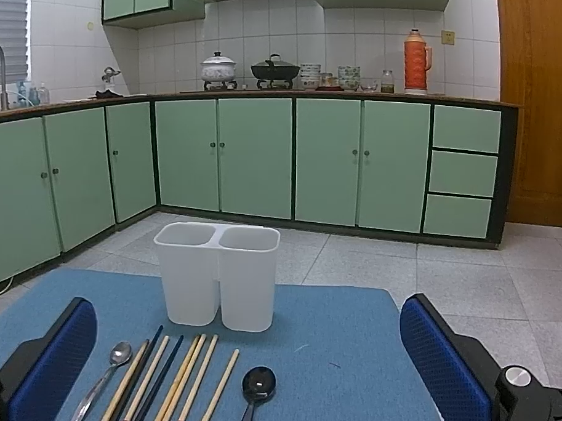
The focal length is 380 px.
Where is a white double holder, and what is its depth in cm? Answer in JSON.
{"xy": [212, 266], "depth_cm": 45.1}
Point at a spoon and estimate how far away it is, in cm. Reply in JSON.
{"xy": [119, 356], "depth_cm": 40.5}
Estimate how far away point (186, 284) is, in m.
0.46
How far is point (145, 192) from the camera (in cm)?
239.3
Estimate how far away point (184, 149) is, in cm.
235.7
